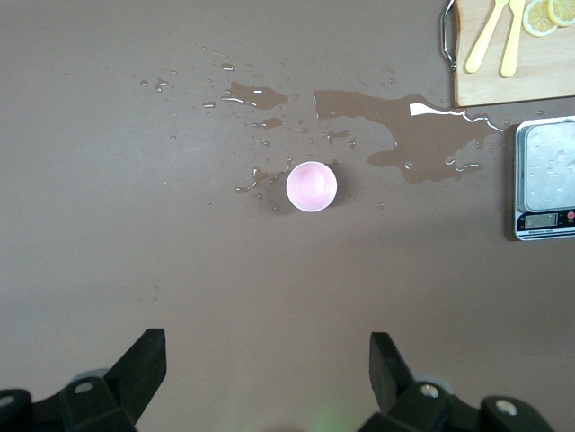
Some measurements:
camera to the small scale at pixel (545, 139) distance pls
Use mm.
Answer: about 555 millimetres
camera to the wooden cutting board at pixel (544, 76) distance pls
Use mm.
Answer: about 560 millimetres
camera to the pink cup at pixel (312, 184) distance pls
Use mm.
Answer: about 572 millimetres
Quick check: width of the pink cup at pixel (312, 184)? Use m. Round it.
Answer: about 0.08 metres
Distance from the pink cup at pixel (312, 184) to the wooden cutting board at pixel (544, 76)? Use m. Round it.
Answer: about 0.41 metres
